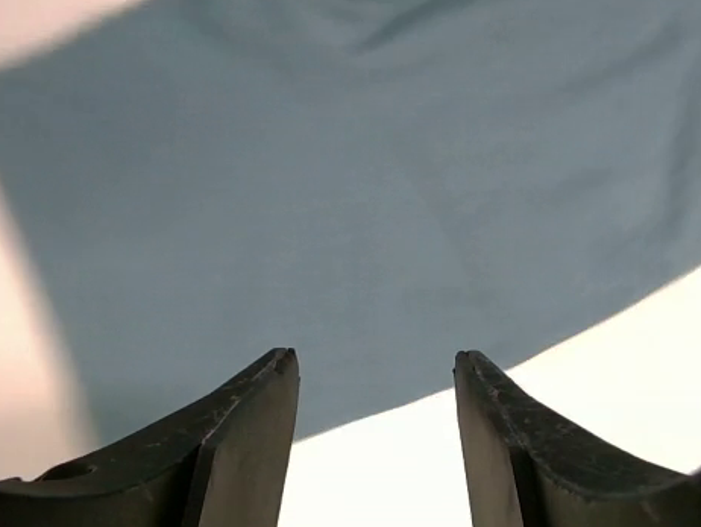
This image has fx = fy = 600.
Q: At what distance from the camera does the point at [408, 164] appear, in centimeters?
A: Roughly 28.8 centimeters.
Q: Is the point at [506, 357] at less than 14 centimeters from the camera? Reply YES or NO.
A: NO
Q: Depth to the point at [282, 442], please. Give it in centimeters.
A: I'd say 13.2 centimeters.
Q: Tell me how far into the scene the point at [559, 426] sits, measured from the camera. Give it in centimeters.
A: I'd say 9.0 centimeters.
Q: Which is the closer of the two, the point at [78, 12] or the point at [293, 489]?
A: Going with the point at [78, 12].
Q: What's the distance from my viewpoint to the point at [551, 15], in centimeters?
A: The camera is 30.2 centimeters from the point at [551, 15].
